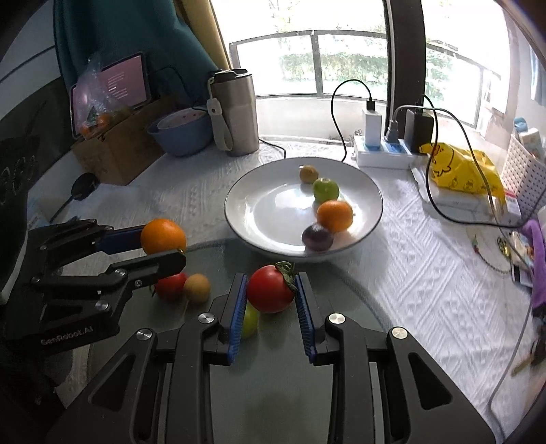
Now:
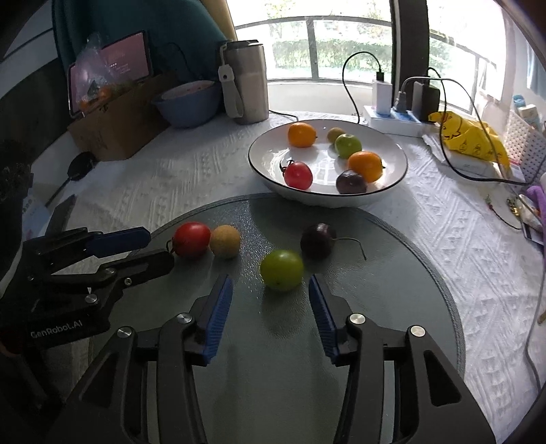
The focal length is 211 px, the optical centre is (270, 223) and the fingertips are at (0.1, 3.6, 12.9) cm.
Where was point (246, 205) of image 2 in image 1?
[221, 251]
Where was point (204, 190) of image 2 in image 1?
[188, 230]
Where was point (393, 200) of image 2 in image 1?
[364, 249]
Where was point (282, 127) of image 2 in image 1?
[265, 167]
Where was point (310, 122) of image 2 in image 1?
[294, 160]
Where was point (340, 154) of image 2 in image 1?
[315, 199]
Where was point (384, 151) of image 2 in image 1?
[361, 195]
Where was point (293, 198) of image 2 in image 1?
[259, 251]
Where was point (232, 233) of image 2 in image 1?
[203, 282]
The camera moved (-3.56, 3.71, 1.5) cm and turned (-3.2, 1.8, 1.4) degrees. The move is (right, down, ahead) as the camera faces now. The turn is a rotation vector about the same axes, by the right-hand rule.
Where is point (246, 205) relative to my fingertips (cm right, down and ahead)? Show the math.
Same point in image 1: (221, 251)
Lens distortion: small
Corrected for the turn = (221, 251) rotated by (3.2, -1.8, -1.4) degrees = (215, 241)
Parallax in y = 241 − 205 = 36 px
Pixels from centre = 241 − 223 = 18 px
Depth = (focal length × move down − pixels from centre × move ahead) / parallax = (211 × 3.71 − 18 × 1.5) / 36 = (782.81 − 27) / 36 = 755.81 / 36 = 21.0 cm
Right of the camera = (x − centre x) × depth / focal length = (246 − 270) × 21.0 / 211 = -2.4 cm
Down from the camera = (y − centre y) × depth / focal length = (205 − 223) × 21.0 / 211 = -1.8 cm
From the fingertips = (right, down, depth) − fingertips = (-2.4, -1.8, 21.0) − (0.1, 3.6, 12.9) = (-2.5, -5.4, 8.1) cm
If I closed now, would that point be between the fingertips? no
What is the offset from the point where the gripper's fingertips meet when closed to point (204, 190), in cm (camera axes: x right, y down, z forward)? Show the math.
Same point in image 1: (188, 230)
Lens distortion: too large to triangulate
Depth ≈ 24.1 cm
Right of the camera ≈ -7.9 cm
Down from the camera ≈ -3.9 cm
From the fingertips = (right, down, depth) − fingertips = (-7.9, -3.9, 24.1) − (0.1, 3.6, 12.9) = (-8.0, -7.5, 11.2) cm
If I closed now, would that point be between the fingertips? no
